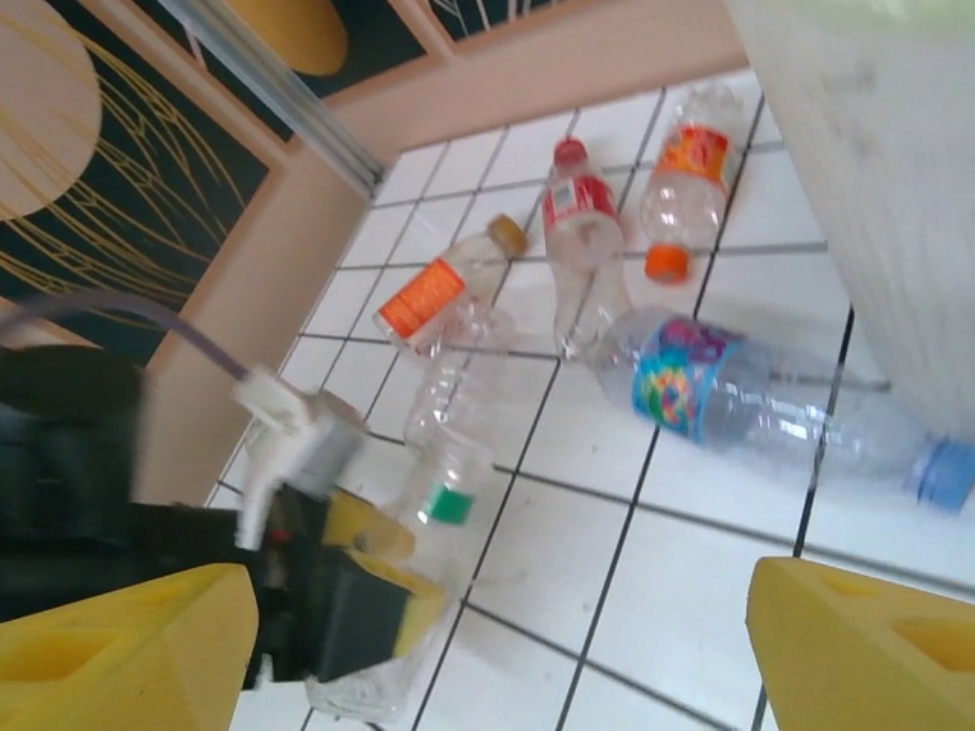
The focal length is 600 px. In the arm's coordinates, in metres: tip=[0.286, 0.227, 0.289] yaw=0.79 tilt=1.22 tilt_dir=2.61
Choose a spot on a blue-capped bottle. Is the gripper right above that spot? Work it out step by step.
Blue-capped bottle: at (732, 399)
Going straight down, the gripper lands: below the picture
Offset right in the picture ≈ 0.013 m
Offset up in the picture ≈ 0.157 m
Picture right, in the arm's axes = (cos(yaw), sin(yaw)) = (cos(0.79), sin(0.79)) = (0.704, 0.710)
Picture up, in the arm's axes = (-sin(yaw), cos(yaw)) = (-0.710, 0.704)
Move = offset right × picture right + offset up × picture up = 0.013 × (0.704, 0.710) + 0.157 × (-0.710, 0.704) = (-0.102, 0.120) m
New position = tip + move = (0.286, 0.227) + (-0.102, 0.120) = (0.184, 0.347) m
Distance to move = √((-0.102)² + 0.120²) = 0.157 m
Lined up (within 0.02 m)? 0.157 ≥ 0.02, so no
